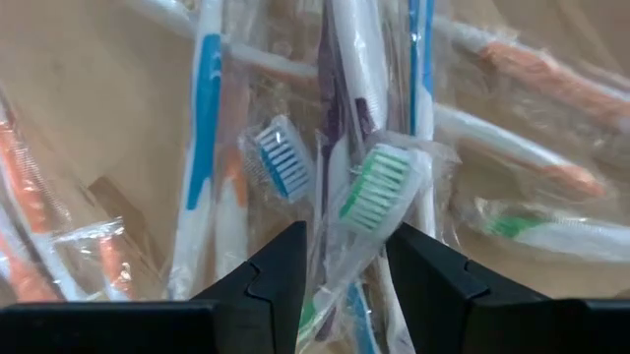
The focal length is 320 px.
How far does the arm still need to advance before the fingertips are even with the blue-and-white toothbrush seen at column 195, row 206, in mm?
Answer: approximately 12 millimetres
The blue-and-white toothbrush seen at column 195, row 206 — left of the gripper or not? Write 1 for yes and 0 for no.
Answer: 1
